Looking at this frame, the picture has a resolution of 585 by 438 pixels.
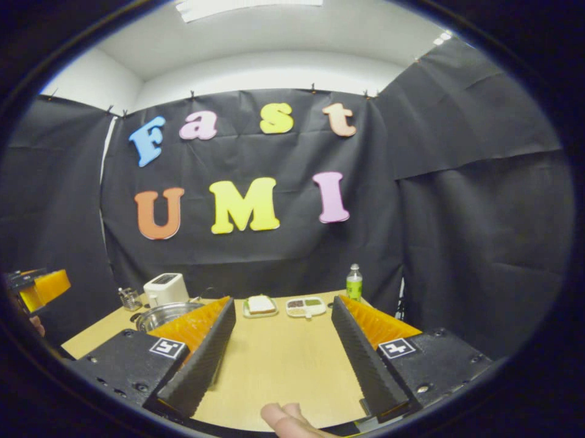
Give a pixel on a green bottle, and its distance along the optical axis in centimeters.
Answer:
(354, 283), 66.4 centimeters

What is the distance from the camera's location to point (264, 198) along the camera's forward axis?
100.0 cm

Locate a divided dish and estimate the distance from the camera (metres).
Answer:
[304,305], 0.726 metres

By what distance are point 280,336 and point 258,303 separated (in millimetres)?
221

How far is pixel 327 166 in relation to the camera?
3.403ft

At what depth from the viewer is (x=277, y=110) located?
1.018m

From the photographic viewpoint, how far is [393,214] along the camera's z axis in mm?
1028

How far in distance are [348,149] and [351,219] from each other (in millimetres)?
460

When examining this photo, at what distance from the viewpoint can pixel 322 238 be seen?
1017mm

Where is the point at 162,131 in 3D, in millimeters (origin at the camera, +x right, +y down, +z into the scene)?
(-784, -622, 882)

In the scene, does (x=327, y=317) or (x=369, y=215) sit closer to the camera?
(x=327, y=317)

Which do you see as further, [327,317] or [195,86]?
[195,86]

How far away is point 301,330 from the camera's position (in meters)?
0.563

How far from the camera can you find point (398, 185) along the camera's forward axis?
1041mm

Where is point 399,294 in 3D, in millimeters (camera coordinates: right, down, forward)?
(699, 543, 1039)

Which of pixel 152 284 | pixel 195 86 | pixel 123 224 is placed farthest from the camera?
pixel 195 86

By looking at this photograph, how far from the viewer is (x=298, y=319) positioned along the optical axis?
2.104ft

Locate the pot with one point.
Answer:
(162, 315)

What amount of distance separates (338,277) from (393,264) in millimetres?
354

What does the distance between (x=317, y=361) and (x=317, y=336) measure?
0.128 meters
